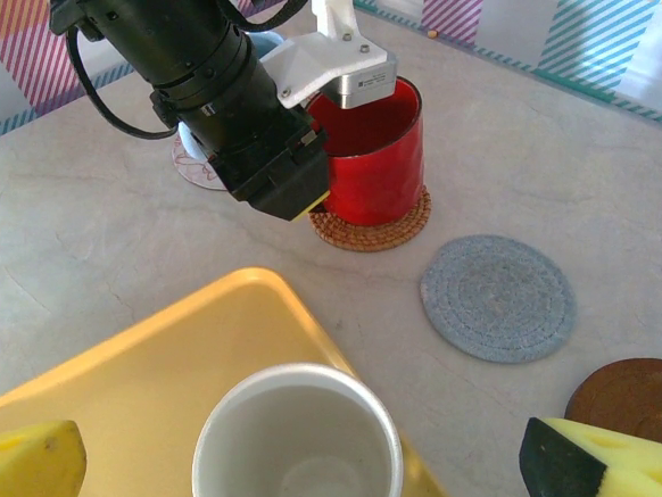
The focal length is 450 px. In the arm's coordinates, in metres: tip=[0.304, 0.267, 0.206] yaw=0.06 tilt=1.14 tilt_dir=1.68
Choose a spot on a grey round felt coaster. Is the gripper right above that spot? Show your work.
Grey round felt coaster: pixel (497, 298)
Spot straight below the gripper: below the picture
Gap right in the picture: about 0.122 m
Gap up in the picture: about 0.154 m
Picture right, in the arm's axes = (cos(yaw), sin(yaw)) = (cos(0.06), sin(0.06)) = (0.998, 0.060)
Picture up, in the arm's axes = (-sin(yaw), cos(yaw)) = (-0.060, 0.998)
Move = gap right * picture right + gap up * picture up = 0.122 * (0.998, 0.060) + 0.154 * (-0.060, 0.998) = (0.113, 0.161) m
Goal = tip + move = (0.304, 0.267) + (0.113, 0.161) = (0.417, 0.428) m
Length of the move = sqrt(0.113^2 + 0.161^2) = 0.197 m
Lined up (within 0.02 m)? 0.197 >= 0.02, so no
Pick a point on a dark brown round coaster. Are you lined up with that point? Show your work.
Dark brown round coaster: pixel (621, 398)
Spot straight below the gripper: below the picture
Gap right in the picture: about 0.172 m
Gap up in the picture: about 0.076 m
Picture right, in the arm's axes = (cos(yaw), sin(yaw)) = (cos(0.06), sin(0.06)) = (0.998, 0.060)
Picture up, in the arm's axes = (-sin(yaw), cos(yaw)) = (-0.060, 0.998)
Move = gap right * picture right + gap up * picture up = 0.172 * (0.998, 0.060) + 0.076 * (-0.060, 0.998) = (0.167, 0.086) m
Goal = tip + move = (0.304, 0.267) + (0.167, 0.086) = (0.471, 0.353) m
Length of the move = sqrt(0.167^2 + 0.086^2) = 0.188 m
Lined up (within 0.02 m)? 0.188 >= 0.02, so no
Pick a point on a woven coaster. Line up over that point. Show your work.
Woven coaster: pixel (348, 235)
Spot straight below the gripper: below the picture
Gap right in the picture: about 0.022 m
Gap up in the picture: about 0.227 m
Picture right, in the arm's axes = (cos(yaw), sin(yaw)) = (cos(0.06), sin(0.06)) = (0.998, 0.060)
Picture up, in the arm's axes = (-sin(yaw), cos(yaw)) = (-0.060, 0.998)
Move = gap right * picture right + gap up * picture up = 0.022 * (0.998, 0.060) + 0.227 * (-0.060, 0.998) = (0.008, 0.228) m
Goal = tip + move = (0.304, 0.267) + (0.008, 0.228) = (0.312, 0.495) m
Length of the move = sqrt(0.008^2 + 0.228^2) = 0.228 m
Lined up before the move (within 0.02 m)? 0.228 >= 0.02, so no
